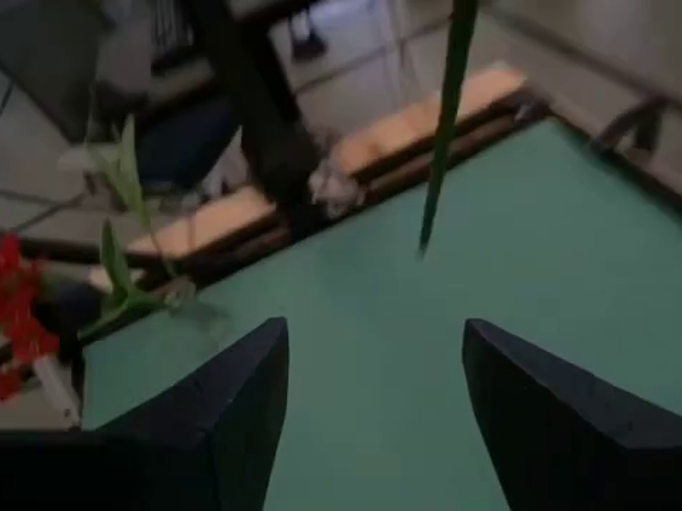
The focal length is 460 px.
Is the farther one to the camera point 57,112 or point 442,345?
point 57,112

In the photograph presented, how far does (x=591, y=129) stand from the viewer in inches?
23.22

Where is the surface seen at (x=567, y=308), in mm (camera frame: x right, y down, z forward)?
(229, 54, 467)

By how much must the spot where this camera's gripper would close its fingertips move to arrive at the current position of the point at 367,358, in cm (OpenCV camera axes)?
(1.9, 9.2, 38.9)

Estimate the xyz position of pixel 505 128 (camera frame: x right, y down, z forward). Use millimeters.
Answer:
(231, -179, 652)

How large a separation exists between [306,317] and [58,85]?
1.332 meters

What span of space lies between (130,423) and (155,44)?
4.104ft

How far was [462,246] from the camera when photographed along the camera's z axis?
0.554 meters

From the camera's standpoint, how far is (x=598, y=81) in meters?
2.051

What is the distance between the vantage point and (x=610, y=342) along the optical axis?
43.4cm

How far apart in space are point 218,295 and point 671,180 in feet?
1.837

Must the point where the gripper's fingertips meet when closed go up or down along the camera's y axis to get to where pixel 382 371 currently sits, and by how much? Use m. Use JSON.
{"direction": "down", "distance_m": 0.102}

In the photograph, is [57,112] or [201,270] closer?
[201,270]

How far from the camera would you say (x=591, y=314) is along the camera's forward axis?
457 mm

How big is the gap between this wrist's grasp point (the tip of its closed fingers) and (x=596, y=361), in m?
0.400

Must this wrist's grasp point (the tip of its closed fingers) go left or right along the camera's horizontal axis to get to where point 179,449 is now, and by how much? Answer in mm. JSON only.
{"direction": "left", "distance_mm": 27}

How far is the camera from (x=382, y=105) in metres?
2.426

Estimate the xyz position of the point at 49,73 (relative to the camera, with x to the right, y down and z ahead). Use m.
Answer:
(-0.891, -0.557, 1.389)

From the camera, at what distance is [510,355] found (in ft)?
0.280

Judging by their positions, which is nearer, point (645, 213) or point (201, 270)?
point (645, 213)

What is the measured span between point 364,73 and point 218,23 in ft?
7.969

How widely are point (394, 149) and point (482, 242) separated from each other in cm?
22.2

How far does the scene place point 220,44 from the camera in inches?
17.22

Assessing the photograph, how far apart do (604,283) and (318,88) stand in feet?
8.233

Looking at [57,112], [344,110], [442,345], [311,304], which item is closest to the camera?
[442,345]

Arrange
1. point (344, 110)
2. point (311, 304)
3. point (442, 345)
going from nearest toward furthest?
point (442, 345)
point (311, 304)
point (344, 110)

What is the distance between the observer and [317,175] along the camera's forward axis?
0.650m
